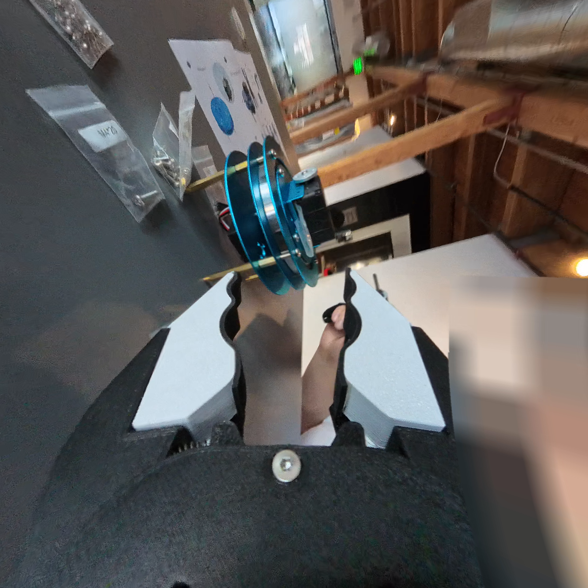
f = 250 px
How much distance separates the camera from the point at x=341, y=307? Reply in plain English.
I'd estimate 16.0in.

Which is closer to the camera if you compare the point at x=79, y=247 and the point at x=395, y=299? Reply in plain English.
Should be the point at x=79, y=247.

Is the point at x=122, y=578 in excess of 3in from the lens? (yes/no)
No

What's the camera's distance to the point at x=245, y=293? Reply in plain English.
It's 9.9in away.

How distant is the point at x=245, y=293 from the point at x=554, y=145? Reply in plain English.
About 131.5in.

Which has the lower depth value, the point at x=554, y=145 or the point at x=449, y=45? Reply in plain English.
the point at x=554, y=145

